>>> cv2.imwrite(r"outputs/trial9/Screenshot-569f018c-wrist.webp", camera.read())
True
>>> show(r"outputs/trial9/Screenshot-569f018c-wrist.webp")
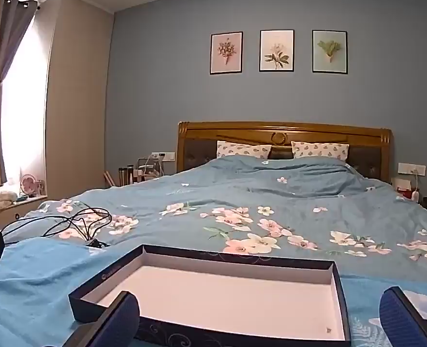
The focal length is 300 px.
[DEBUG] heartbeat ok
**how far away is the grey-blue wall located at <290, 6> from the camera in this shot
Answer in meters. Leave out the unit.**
2.28

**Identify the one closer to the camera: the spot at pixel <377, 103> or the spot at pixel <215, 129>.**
spot at pixel <377, 103>

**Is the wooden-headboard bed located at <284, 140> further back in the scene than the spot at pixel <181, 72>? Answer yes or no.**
no

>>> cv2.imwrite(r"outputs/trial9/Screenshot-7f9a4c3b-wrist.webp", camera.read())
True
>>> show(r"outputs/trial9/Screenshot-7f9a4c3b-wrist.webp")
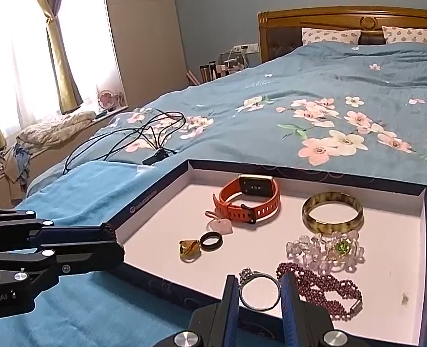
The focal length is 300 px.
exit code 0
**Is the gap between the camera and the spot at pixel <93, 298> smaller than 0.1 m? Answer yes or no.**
no

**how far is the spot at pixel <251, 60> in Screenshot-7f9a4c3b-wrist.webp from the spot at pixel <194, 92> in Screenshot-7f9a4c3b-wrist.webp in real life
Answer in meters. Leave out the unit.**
1.37

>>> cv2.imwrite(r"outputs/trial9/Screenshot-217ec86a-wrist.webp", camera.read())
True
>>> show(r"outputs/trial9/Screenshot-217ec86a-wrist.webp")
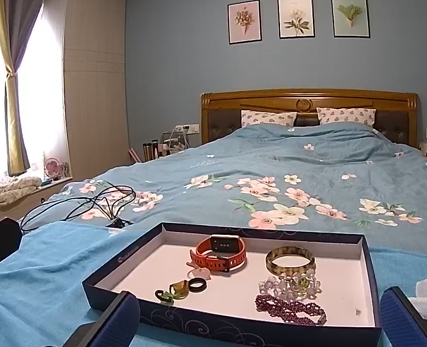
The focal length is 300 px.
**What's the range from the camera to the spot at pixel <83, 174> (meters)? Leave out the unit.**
2.60

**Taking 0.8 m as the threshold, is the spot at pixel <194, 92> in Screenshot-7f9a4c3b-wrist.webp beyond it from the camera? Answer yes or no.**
yes

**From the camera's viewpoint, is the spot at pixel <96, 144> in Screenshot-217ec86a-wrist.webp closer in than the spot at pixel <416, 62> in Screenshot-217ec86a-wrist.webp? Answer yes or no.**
no

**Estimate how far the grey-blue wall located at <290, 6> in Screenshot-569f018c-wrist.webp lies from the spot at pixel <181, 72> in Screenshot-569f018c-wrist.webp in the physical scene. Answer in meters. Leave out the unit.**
1.16

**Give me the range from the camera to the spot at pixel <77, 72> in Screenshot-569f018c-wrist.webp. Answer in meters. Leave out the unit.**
2.58

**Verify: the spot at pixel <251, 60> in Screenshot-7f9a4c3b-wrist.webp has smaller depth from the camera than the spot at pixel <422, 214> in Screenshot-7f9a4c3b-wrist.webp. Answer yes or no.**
no

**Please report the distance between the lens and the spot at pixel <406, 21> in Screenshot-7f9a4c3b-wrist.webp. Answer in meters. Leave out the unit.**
1.53

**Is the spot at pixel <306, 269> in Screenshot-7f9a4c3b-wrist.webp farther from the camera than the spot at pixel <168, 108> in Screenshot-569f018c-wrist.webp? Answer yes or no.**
no

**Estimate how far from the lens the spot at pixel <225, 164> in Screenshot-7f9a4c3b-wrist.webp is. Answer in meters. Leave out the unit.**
0.37

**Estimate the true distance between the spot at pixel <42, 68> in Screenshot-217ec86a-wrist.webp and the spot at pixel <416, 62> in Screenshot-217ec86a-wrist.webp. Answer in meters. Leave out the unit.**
3.21

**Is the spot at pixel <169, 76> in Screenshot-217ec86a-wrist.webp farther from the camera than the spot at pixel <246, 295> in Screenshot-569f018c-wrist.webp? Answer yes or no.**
yes

